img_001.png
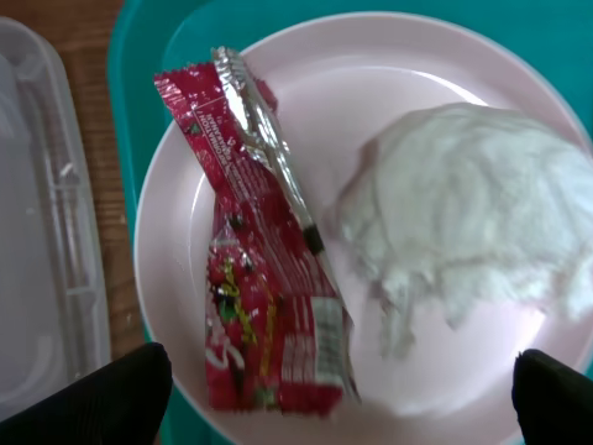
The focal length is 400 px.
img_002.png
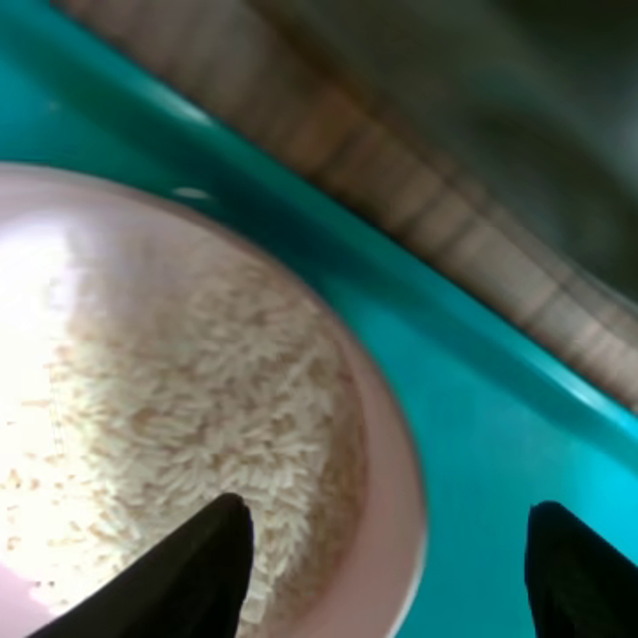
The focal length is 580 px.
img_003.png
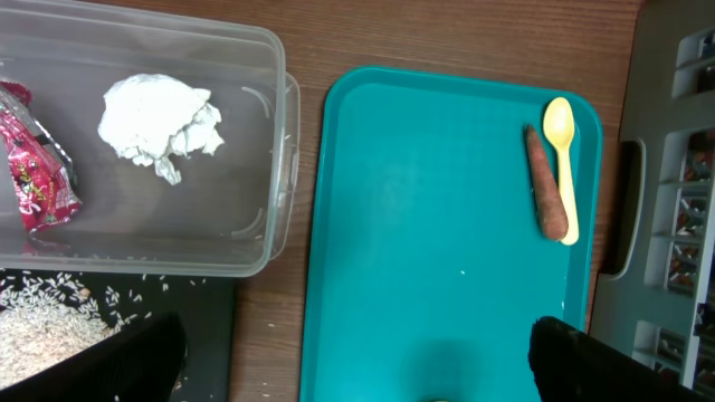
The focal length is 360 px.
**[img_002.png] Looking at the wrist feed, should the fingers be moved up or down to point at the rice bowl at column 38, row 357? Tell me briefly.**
I'd say up.

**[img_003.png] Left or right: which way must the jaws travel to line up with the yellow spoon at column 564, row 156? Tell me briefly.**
Right for the yellow spoon at column 564, row 156.

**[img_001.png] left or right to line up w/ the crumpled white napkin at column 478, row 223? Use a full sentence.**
It's right for the crumpled white napkin at column 478, row 223.

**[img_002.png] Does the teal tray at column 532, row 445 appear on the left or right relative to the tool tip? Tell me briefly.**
The teal tray at column 532, row 445? right.

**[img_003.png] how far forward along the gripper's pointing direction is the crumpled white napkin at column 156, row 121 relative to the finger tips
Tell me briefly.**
Estimated 238 millimeters.

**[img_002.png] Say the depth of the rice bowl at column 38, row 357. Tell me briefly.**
116 millimeters from the camera.

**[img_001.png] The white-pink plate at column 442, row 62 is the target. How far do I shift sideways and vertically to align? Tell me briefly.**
Shift it 40 millimeters to the right and 60 millimeters up.

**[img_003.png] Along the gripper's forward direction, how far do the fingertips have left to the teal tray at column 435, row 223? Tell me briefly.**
265 millimeters forward.

